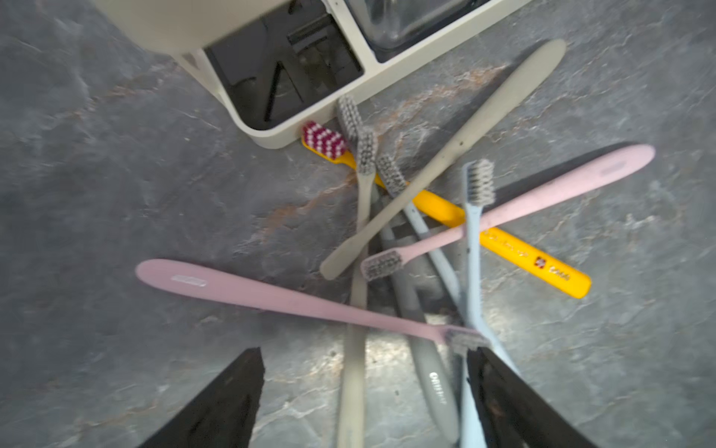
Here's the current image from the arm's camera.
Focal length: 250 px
How far apart are the fingertips and the grey handle at pixel (433, 380)? Reply in plain English.
Distance from the fingertips to the grey handle at pixel (433, 380): 7.1 centimeters.
Would moving the gripper 1 centimeter in its pointing direction leave it still before the beige handle at pixel (352, 388)? Write 1 for yes and 0 for no.
1
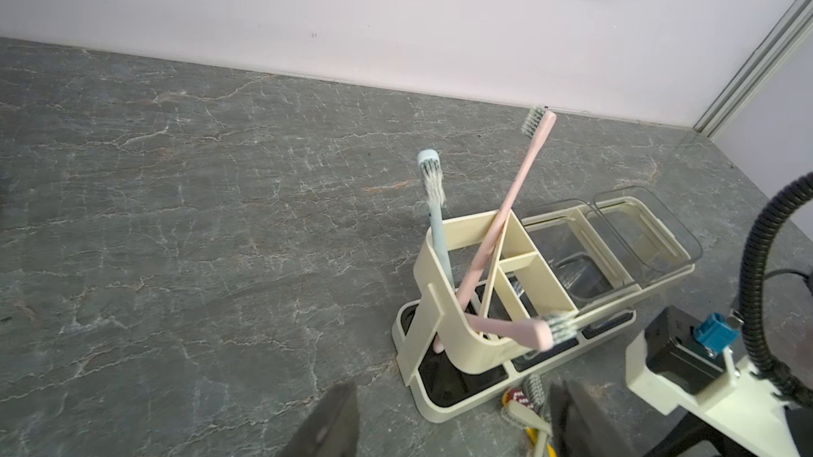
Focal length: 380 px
How far apart are the fingertips and the oblong cream-white toothbrush holder at pixel (441, 301)? Reply in plain English.
Distance from the fingertips to the oblong cream-white toothbrush holder at pixel (441, 301): 12.4 centimeters.
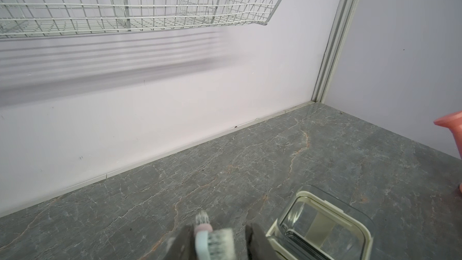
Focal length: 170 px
How far apart are the fingertips and the toothbrush at pixel (215, 248)? Reply in plain English.
Distance from the fingertips to the toothbrush at pixel (215, 248): 1.6 centimeters.
